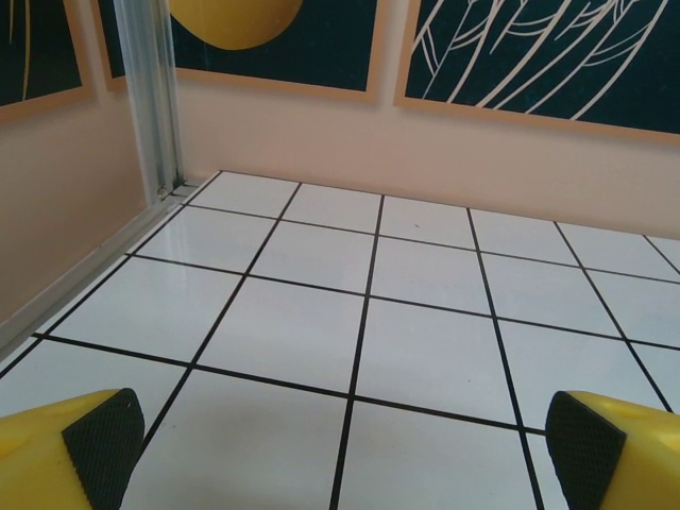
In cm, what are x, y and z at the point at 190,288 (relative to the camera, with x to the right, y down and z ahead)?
(-11.3, 2.4, 32.2)

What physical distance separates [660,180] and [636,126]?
6.9cm

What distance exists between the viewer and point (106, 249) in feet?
1.223

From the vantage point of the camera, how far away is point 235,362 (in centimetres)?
26.4

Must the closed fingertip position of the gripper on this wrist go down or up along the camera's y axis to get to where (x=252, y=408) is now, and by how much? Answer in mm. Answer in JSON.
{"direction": "down", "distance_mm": 51}

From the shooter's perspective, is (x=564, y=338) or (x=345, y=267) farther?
(x=345, y=267)

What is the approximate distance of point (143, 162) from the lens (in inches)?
19.13

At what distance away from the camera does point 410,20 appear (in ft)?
1.358

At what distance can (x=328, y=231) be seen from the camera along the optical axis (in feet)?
1.370

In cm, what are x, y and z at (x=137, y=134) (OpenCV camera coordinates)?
(-22.5, -13.8, 46.9)

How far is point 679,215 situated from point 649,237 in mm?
39

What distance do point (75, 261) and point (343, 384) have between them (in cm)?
29.7

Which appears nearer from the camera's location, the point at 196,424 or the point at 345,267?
the point at 196,424

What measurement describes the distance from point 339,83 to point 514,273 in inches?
10.52

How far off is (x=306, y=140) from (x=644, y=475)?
0.465 metres

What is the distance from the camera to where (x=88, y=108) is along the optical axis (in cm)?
39.5

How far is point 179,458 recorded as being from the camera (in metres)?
0.208

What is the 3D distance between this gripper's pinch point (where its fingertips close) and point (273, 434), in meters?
0.149

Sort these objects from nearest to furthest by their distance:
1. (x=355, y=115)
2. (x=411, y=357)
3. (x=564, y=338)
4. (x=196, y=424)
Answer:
(x=196, y=424)
(x=411, y=357)
(x=564, y=338)
(x=355, y=115)

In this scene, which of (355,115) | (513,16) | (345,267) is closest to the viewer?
(345,267)

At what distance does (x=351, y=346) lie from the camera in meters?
0.286

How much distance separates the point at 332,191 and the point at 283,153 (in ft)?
0.246

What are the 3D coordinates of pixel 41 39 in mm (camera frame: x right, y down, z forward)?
(-239, -176, 337)

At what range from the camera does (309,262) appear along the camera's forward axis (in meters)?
0.368

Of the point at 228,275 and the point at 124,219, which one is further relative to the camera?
the point at 124,219

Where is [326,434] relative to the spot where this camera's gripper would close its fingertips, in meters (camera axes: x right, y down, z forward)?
(-0.008, 0.062, 0.134)

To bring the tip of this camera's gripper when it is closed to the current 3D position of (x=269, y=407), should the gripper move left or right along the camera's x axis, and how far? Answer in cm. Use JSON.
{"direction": "left", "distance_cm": 4.1}
